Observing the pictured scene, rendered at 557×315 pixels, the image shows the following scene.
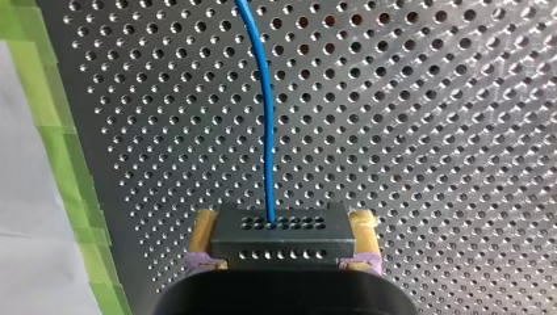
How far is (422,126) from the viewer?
0.336m

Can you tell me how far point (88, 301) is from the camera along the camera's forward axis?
52.4 cm

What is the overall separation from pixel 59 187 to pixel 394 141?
0.346 m

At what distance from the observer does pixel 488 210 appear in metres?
0.373

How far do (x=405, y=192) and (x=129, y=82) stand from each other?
269mm

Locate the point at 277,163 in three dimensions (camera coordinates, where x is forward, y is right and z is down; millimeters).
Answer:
(372, -2, -5)

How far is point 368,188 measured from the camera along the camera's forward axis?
0.375 m

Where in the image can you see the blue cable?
(268,105)

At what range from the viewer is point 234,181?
0.390 m

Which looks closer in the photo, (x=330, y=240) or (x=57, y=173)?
(x=330, y=240)

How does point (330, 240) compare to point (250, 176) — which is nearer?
point (330, 240)

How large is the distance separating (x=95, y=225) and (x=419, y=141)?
0.355 metres

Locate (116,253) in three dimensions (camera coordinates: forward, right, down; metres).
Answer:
(0.466, -0.193, 0.100)

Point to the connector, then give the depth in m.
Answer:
[283,243], 0.109 m

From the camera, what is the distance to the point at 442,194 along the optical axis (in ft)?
1.225

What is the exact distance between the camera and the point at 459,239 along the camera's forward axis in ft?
1.293

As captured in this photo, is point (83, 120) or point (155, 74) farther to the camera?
point (83, 120)

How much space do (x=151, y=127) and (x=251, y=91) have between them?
10.4 centimetres

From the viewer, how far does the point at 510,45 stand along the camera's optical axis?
11.56 inches
